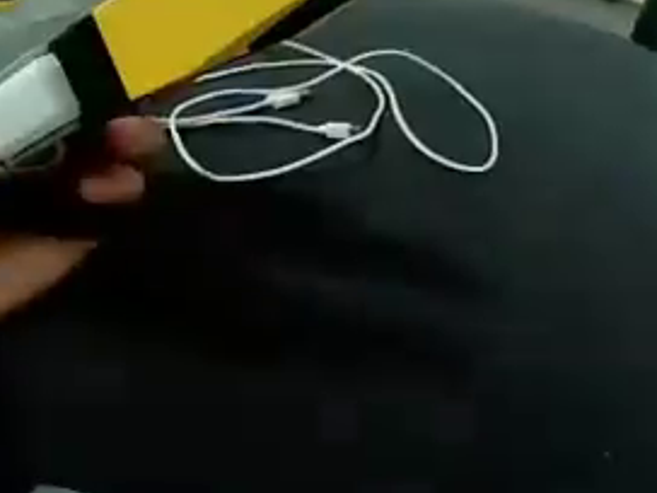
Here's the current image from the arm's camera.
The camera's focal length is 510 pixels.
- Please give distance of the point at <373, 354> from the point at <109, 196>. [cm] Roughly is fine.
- The distance is about 13 cm.
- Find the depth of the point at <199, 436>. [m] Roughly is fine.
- Roughly 0.18 m from the viewpoint.
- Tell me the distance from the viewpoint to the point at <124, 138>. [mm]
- Maybe 187 mm.
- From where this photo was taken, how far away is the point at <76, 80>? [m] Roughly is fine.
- The camera is 0.11 m from the point at <76, 80>.
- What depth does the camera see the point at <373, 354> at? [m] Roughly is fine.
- The depth is 0.21 m.
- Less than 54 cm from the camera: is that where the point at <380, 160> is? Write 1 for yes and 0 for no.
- 1
